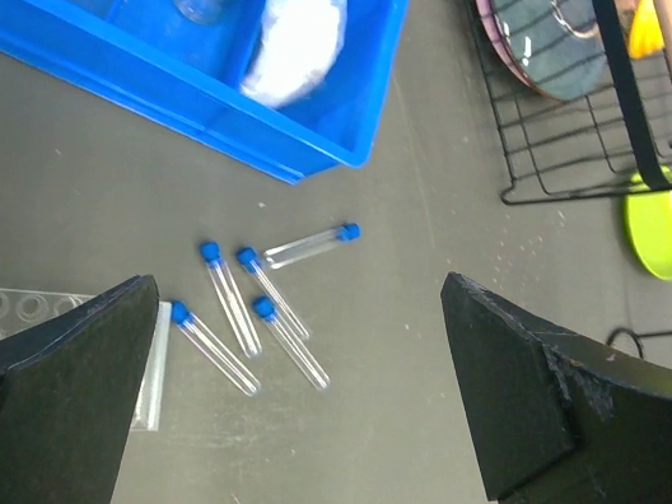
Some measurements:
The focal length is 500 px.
In image coordinates, the gripper lies on the following side of the blue cap located at (264, 306): right.
The vertical direction in the picture that takes the blue cap located at (264, 306) to the white packet is up.
